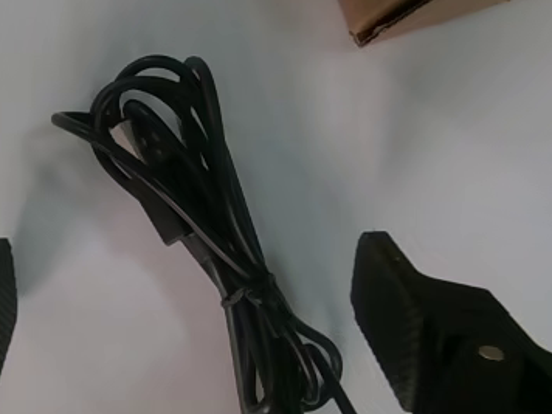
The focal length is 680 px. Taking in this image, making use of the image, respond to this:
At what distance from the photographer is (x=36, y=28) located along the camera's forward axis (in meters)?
0.17

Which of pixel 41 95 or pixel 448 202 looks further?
pixel 448 202

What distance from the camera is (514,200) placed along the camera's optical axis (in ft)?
0.75

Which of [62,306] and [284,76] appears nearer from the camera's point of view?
[62,306]

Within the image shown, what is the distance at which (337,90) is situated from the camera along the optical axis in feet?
0.67

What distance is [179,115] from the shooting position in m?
0.17

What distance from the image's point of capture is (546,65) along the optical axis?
0.789 ft

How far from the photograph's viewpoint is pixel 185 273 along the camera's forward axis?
0.18 meters

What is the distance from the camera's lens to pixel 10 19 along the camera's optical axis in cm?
16.5

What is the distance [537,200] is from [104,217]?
0.14 meters

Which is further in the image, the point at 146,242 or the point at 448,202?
the point at 448,202

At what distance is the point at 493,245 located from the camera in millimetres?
222

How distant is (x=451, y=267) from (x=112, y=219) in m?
0.10

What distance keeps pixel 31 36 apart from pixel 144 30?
0.100 ft

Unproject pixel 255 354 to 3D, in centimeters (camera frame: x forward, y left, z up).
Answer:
(16.4, 0.6, -3.6)

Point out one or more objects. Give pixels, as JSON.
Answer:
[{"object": "thinner cable", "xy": [210, 211]}]

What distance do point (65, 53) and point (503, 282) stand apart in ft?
0.48

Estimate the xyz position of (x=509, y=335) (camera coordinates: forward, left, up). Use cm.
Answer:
(12.2, -3.8, -2.2)
